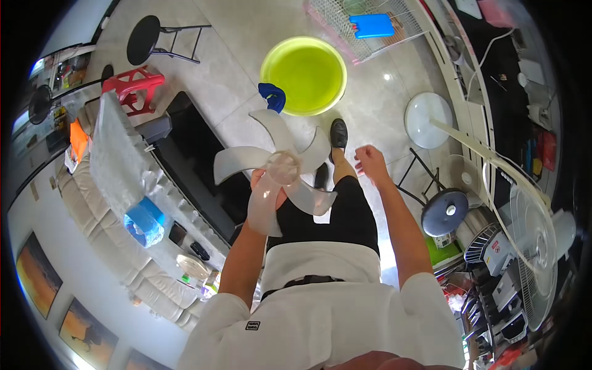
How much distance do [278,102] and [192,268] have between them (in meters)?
0.913

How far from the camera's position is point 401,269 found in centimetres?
36.8

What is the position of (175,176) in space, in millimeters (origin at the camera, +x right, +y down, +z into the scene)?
(-1270, -163, 1649)

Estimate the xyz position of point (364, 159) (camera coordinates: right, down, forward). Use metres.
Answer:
(0.184, -0.091, 0.502)

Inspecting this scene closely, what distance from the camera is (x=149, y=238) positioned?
0.620 m

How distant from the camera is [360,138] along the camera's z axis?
1.062 metres

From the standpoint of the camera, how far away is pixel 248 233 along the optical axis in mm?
446

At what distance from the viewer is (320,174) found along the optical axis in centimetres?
119.7

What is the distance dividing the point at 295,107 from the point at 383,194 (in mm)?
538

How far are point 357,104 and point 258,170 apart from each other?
814 millimetres

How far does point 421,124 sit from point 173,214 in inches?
54.21

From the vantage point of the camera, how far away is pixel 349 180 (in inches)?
32.24

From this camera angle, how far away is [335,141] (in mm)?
1072

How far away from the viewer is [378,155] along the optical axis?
0.487 meters

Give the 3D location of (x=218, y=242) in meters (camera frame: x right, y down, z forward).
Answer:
(-0.357, 0.223, 0.766)

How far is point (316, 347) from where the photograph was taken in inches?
6.50

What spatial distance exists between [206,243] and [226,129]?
749 mm

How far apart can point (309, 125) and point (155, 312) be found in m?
2.628
